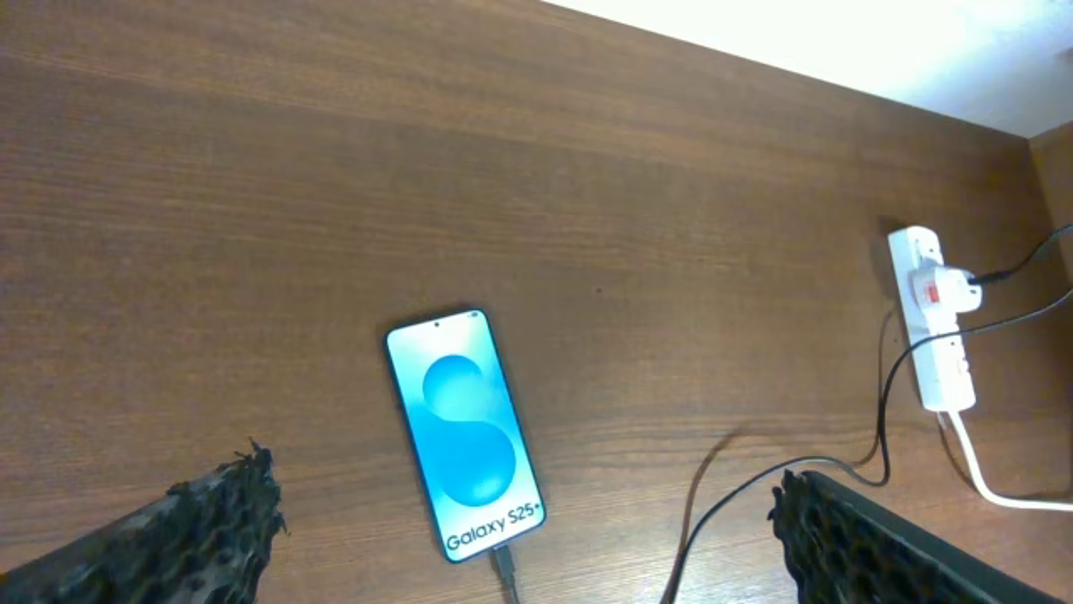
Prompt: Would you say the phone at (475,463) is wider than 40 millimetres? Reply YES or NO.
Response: YES

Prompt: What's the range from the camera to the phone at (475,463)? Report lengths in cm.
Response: 36.6 centimetres

